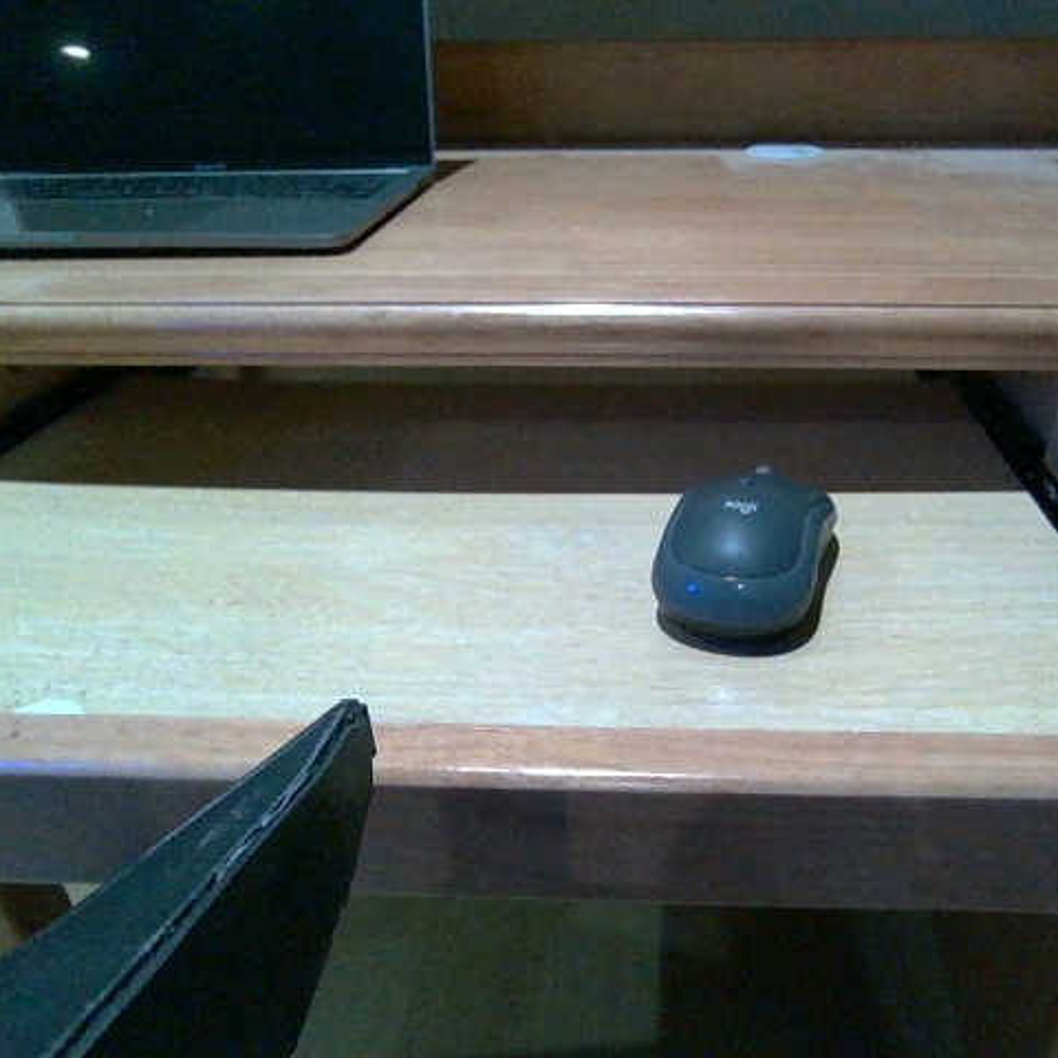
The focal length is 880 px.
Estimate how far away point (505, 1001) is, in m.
0.848
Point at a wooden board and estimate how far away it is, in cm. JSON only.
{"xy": [545, 258], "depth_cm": 41.7}
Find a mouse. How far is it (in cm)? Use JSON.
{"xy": [746, 541], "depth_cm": 28.2}
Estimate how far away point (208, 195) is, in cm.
51.9
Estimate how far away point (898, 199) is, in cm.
54.6
